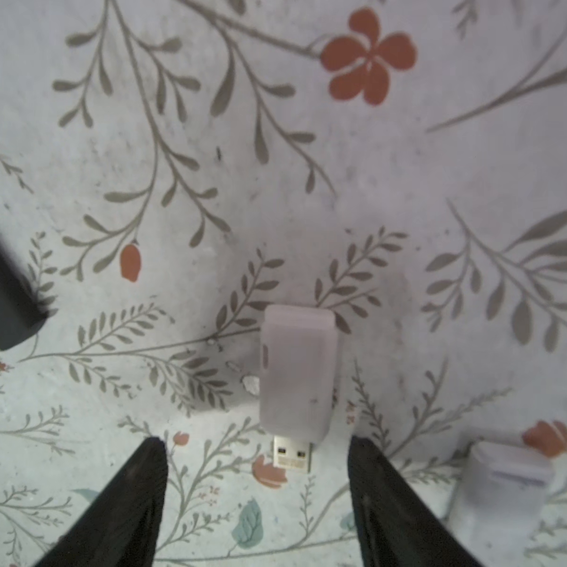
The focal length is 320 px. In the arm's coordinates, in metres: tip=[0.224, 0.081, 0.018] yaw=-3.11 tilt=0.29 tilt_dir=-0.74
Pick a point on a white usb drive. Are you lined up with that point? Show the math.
White usb drive: at (297, 373)
Where the gripper would land: (265, 433)
Offset right in the image ≈ 0.010 m
Offset up in the image ≈ 0.027 m
Image right, in the arm's axes = (cos(yaw), sin(yaw)) = (cos(-3.11), sin(-3.11)) = (-1.000, -0.032)
Image up, in the arm's axes = (-sin(yaw), cos(yaw)) = (0.032, -1.000)
Move = offset right × image right + offset up × image up = 0.010 × (-1.000, -0.032) + 0.027 × (0.032, -1.000) = (-0.009, -0.027) m
Target = tip + move = (0.224, 0.081) + (-0.009, -0.027) = (0.215, 0.054) m
Distance to move = √((-0.009)² + (-0.027)²) = 0.028 m
Lined up (within 0.02 m)? 0.028 ≥ 0.02, so no
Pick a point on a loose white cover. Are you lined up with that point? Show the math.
Loose white cover: at (502, 485)
Where the gripper would land: (265, 433)
Offset right in the image ≈ 0.065 m
Offset up in the image ≈ 0.002 m
Image right, in the arm's axes = (cos(yaw), sin(yaw)) = (cos(-3.11), sin(-3.11)) = (-1.000, -0.032)
Image up, in the arm's axes = (-sin(yaw), cos(yaw)) = (0.032, -1.000)
Move = offset right × image right + offset up × image up = 0.065 × (-1.000, -0.032) + 0.002 × (0.032, -1.000) = (-0.065, -0.004) m
Target = tip + move = (0.224, 0.081) + (-0.065, -0.004) = (0.159, 0.077) m
Distance to move = √((-0.065)² + (-0.004)²) = 0.065 m
Lined up (within 0.02 m)? 0.065 ≥ 0.02, so no
